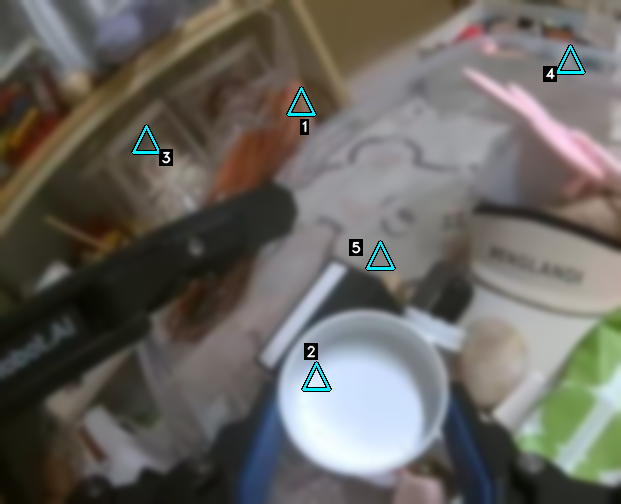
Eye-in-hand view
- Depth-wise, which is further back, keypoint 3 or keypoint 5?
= keypoint 3
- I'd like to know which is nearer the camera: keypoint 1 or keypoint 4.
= keypoint 1
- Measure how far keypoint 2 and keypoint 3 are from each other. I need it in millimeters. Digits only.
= 519
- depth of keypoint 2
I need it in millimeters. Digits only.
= 124
